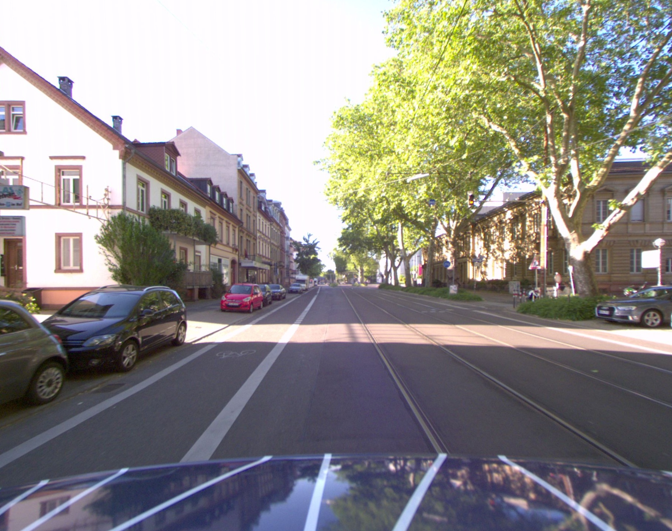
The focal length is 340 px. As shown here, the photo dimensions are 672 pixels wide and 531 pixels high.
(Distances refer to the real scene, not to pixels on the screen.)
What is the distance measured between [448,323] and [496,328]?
6.30ft

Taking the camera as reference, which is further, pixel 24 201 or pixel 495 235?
pixel 495 235

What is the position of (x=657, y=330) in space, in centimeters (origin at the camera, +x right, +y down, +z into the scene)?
(1046, 215, 1117)

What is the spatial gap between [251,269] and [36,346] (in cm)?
4079

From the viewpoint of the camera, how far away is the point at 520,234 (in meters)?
39.9

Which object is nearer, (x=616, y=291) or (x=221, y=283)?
(x=221, y=283)

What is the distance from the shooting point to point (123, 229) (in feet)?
53.4

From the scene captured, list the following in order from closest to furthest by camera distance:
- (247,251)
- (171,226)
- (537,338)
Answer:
(537,338) < (171,226) < (247,251)

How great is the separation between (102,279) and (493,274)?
145 feet

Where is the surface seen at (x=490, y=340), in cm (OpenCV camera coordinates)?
(420, 206, 921)

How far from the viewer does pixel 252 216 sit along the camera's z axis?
152 ft

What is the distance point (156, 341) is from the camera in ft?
24.3

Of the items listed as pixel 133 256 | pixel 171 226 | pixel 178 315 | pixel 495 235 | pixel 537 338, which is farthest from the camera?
pixel 495 235

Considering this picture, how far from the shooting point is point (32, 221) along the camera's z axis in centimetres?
1662

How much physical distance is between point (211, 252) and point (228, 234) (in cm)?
1016

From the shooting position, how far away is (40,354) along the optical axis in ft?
14.9

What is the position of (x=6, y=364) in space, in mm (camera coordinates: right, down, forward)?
(-4017, 1212, 3981)

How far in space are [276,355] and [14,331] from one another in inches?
183

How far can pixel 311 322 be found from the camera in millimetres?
13782

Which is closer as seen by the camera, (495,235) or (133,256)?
(133,256)

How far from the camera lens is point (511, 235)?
1648 inches

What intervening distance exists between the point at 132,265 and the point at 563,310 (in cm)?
1943

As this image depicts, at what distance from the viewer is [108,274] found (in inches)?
656
